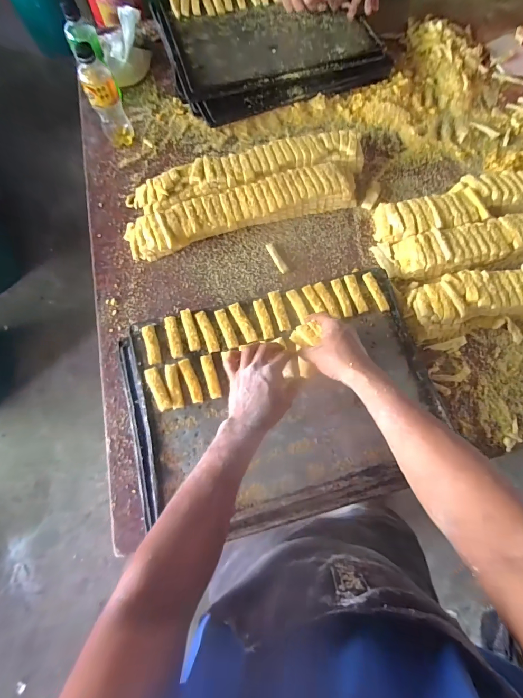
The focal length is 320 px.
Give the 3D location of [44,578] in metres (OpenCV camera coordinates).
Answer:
(-0.776, 0.820, 1.158)

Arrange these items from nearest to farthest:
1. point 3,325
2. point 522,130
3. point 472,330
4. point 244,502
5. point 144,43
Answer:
point 244,502 → point 472,330 → point 522,130 → point 144,43 → point 3,325

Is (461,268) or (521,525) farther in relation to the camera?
(461,268)

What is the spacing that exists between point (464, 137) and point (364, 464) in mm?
732

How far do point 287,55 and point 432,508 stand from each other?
92.4 cm

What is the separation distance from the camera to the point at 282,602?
0.942ft

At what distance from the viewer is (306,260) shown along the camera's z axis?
61.4cm

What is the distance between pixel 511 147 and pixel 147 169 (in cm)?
78.7

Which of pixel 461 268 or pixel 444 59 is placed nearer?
pixel 461 268

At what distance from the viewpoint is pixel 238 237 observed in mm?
634

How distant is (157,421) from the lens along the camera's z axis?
492 mm

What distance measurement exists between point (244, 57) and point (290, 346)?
27.04 inches

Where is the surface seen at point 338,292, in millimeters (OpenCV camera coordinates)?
(132, -97, 557)

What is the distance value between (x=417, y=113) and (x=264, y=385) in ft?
2.435

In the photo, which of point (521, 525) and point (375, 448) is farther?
point (375, 448)

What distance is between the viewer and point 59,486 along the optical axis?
4.129ft

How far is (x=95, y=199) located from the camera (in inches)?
25.93

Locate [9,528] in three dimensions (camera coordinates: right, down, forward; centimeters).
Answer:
(-91.6, 65.3, 118.0)

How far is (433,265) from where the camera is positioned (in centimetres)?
57.0

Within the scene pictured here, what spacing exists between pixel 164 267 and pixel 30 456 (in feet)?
3.637

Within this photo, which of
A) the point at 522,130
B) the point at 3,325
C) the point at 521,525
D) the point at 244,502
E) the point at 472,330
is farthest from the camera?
the point at 3,325

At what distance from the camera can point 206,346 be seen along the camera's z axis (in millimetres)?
532

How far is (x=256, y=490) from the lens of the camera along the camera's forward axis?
0.462 meters
